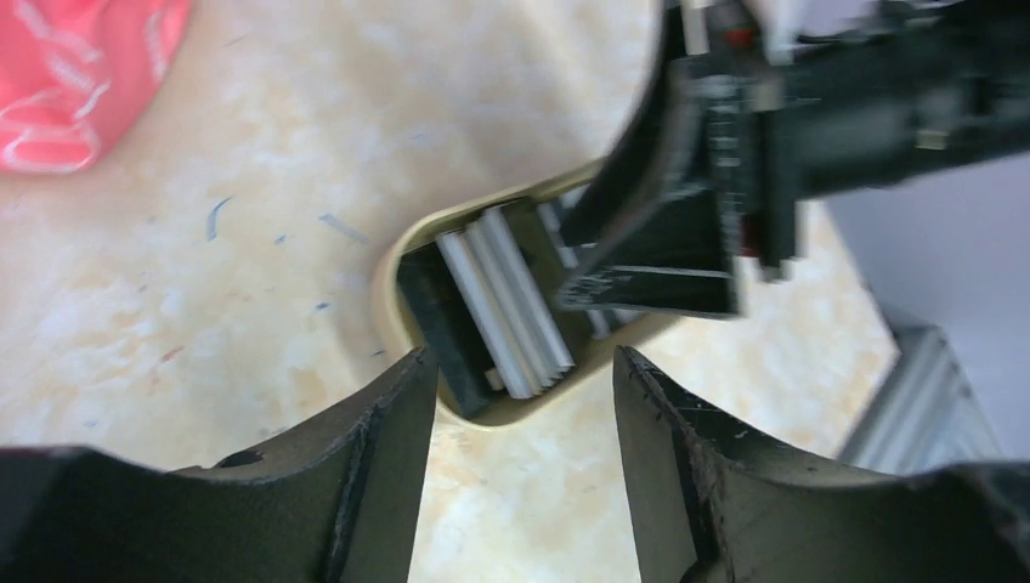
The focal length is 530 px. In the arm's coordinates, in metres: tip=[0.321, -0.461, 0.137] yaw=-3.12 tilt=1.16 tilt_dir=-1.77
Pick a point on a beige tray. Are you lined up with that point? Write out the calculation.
Beige tray: pixel (395, 324)
Going straight down, the gripper lands at: (407, 384)
Error right in the picture ≈ -0.013 m
Error up in the picture ≈ 0.024 m
Picture right, in the arm's axes = (cos(yaw), sin(yaw)) = (cos(-3.12), sin(-3.12)) = (-1.000, -0.022)
Picture up, in the arm's axes = (-sin(yaw), cos(yaw)) = (0.022, -1.000)
Move = error right × picture right + error up × picture up = -0.013 × (-1.000, -0.022) + 0.024 × (0.022, -1.000) = (0.014, -0.024) m
New position = tip + move = (0.321, -0.461) + (0.014, -0.024) = (0.335, -0.485) m
Length of the move = √(0.014² + (-0.024)²) = 0.028 m
Lined up (within 0.02 m)? 0.028 ≥ 0.02, so no
